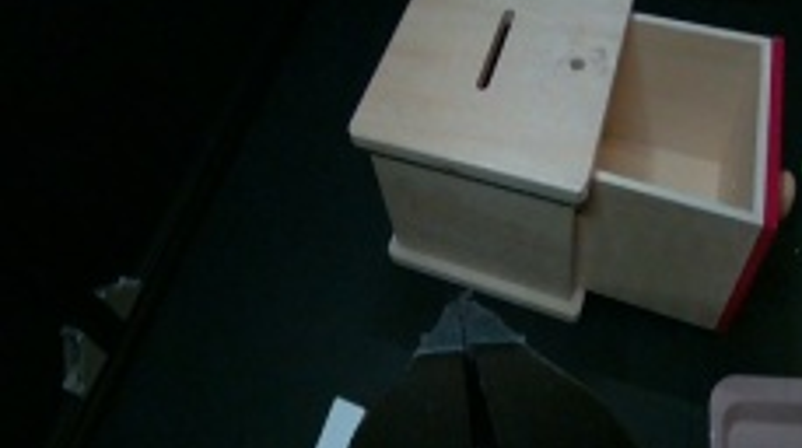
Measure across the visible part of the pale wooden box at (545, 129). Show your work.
Physical size: about 23.8 cm
Edges: (377, 75), (774, 202)
Size in the image = sqrt((774 - 377)^2 + (202 - 75)^2) = 417 px
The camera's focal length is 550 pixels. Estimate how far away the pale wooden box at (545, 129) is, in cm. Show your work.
Depth = focal length * physical size / size in the image = 550 * 23.8 / 417 = 31.4 cm
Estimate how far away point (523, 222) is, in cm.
33.8
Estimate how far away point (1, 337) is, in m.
0.365
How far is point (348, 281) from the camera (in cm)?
43.9
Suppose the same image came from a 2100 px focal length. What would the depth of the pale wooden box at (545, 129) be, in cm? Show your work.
Depth = focal length * physical size / size in the image = 2100 * 23.8 / 417 = 119.9 cm
